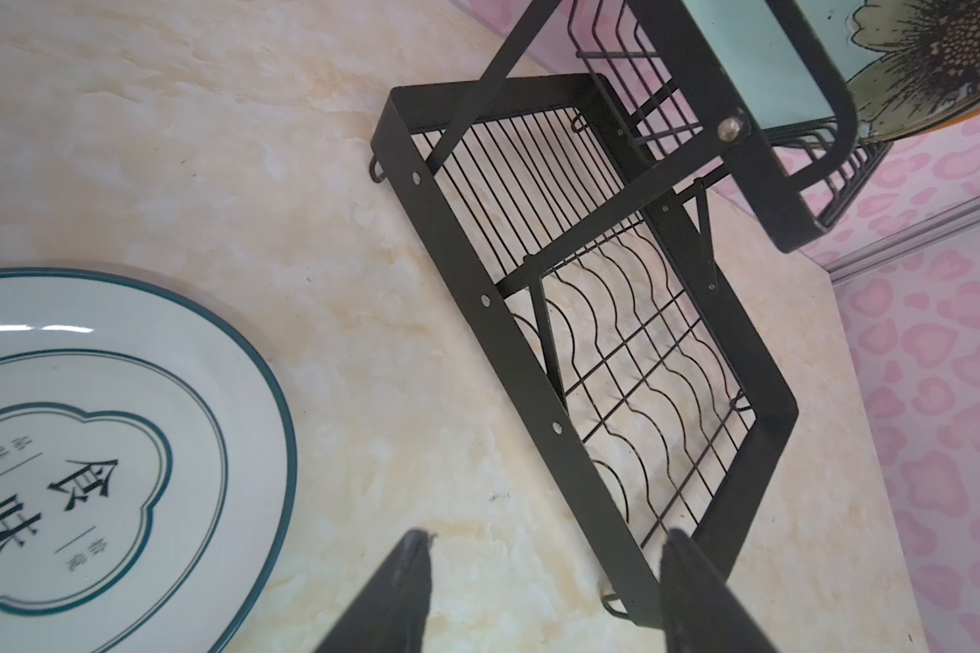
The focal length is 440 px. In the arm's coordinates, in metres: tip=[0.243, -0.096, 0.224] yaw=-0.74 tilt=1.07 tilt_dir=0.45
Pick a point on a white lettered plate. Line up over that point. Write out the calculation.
White lettered plate: at (97, 442)
Spot straight below the gripper: (320, 557)
Gap right in the image ~ -0.113 m
Gap up in the image ~ 0.048 m
Image right, in the arm's axes = (cos(yaw), sin(yaw)) = (cos(-0.74), sin(-0.74)) = (0.738, -0.674)
Image up, in the arm's axes = (-sin(yaw), cos(yaw)) = (0.674, 0.738)
Move = gap right * image right + gap up * image up = -0.113 * (0.738, -0.674) + 0.048 * (0.674, 0.738) = (-0.051, 0.112) m
New position = tip + move = (0.243, -0.096) + (-0.051, 0.112) = (0.192, 0.016) m
Length of the move = sqrt((-0.051)**2 + 0.112**2) = 0.123 m
Lined up before moving (within 0.02 m)? 0.123 >= 0.02, so no
